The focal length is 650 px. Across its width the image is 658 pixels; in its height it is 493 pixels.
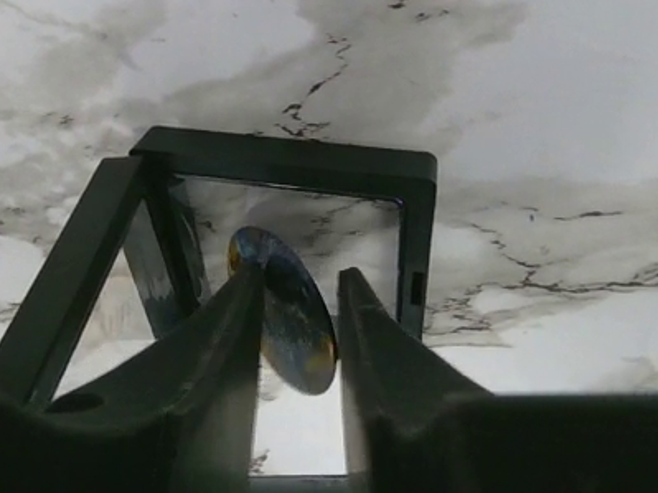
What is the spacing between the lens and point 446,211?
151 millimetres

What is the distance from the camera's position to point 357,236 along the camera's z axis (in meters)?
0.163

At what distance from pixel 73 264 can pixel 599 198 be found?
110 millimetres

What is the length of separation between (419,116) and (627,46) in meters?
0.041

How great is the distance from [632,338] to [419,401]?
11.6 centimetres

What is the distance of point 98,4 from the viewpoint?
13.0 centimetres

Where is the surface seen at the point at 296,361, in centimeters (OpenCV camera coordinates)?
(-0.9, 3.0, 17.2)

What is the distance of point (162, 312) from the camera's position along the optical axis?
16.6 centimetres

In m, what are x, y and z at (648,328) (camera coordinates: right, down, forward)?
(0.081, 0.021, 0.166)

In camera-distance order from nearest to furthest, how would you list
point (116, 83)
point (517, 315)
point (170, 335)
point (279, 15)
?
point (170, 335), point (279, 15), point (116, 83), point (517, 315)

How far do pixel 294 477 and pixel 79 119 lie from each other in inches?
7.00

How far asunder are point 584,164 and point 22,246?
0.161 m

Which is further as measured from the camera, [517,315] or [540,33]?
[517,315]

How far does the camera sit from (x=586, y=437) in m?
0.034

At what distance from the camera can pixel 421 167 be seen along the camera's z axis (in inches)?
5.37

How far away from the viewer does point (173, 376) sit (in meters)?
0.088

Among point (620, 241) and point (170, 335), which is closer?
point (170, 335)

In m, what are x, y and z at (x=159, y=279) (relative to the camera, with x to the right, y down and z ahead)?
(-0.042, 0.008, 0.160)

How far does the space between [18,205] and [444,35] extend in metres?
0.130

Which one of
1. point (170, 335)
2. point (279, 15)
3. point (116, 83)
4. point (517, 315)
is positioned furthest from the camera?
point (517, 315)

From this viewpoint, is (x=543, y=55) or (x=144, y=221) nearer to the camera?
(x=543, y=55)

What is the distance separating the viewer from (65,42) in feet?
0.455

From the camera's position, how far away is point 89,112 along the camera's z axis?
0.152 metres
